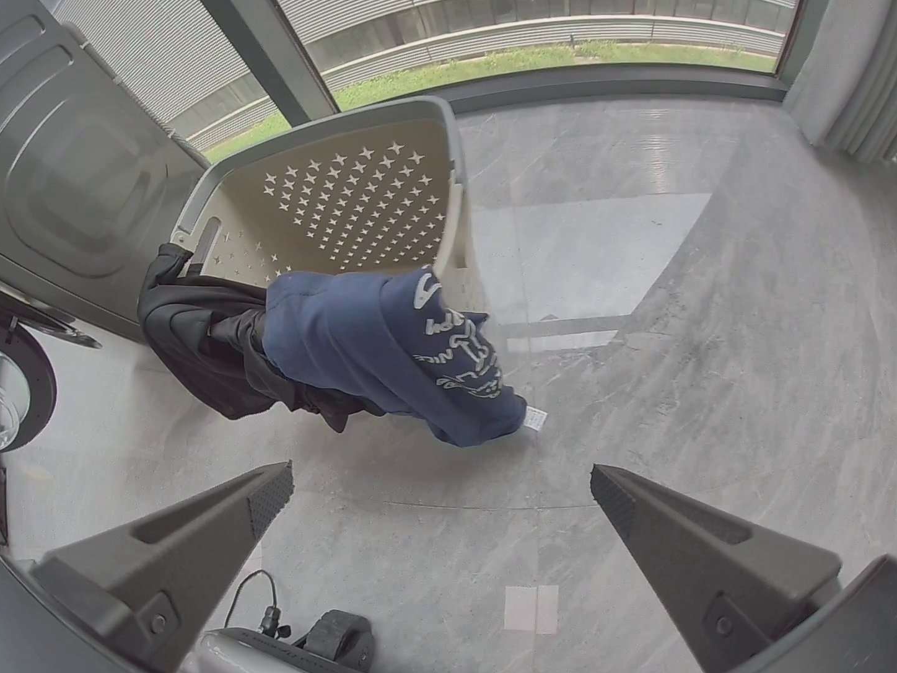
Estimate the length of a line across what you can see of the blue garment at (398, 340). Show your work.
Physical size ≈ 21.9 cm
Edge pixels: (269, 287), (503, 383)
Apparent size = sqrt((503 - 269)^2 + (383 - 287)^2) = 253 px
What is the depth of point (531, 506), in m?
0.427
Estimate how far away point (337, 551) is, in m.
0.466
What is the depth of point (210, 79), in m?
0.717
